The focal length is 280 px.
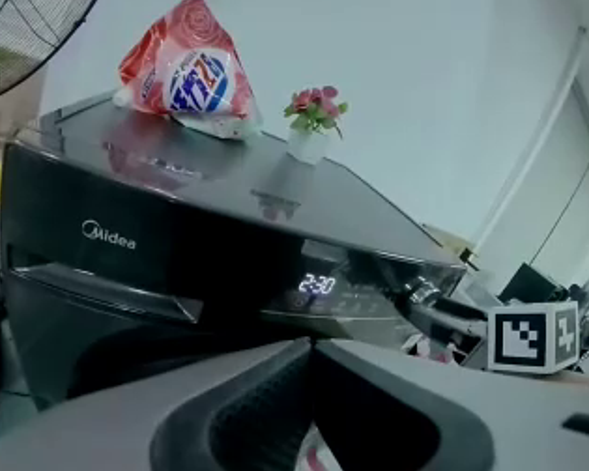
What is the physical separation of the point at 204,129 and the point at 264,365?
1.302 feet

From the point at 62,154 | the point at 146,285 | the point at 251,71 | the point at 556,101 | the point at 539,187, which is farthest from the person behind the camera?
the point at 539,187

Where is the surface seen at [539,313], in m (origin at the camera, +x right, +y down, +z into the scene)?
(0.226, 0.079, 0.210)

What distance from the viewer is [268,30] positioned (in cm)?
76.7

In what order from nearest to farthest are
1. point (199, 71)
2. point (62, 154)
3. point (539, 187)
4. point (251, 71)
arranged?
1. point (62, 154)
2. point (199, 71)
3. point (251, 71)
4. point (539, 187)

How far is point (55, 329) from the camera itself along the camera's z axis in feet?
0.77

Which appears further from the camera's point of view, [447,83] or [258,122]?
[447,83]

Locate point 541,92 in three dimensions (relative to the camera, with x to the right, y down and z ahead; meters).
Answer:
(1.522, -0.846, 1.245)

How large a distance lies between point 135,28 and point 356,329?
969 millimetres

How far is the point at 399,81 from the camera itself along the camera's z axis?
979 mm

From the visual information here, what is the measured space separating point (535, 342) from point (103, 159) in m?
0.42

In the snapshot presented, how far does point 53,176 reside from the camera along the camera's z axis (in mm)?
175

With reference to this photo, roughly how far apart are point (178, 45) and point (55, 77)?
680 millimetres

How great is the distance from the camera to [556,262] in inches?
116.18

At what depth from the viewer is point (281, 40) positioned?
0.79 m

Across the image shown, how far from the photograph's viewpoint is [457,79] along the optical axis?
3.416 feet

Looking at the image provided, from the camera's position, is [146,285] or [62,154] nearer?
[62,154]

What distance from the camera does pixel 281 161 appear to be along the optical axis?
478 millimetres

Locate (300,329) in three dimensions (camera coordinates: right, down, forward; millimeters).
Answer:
(6, 108, 318)

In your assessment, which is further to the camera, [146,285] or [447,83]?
[447,83]

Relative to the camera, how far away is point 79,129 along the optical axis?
227 millimetres

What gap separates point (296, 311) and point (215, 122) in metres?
0.30

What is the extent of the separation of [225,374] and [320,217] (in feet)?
0.81
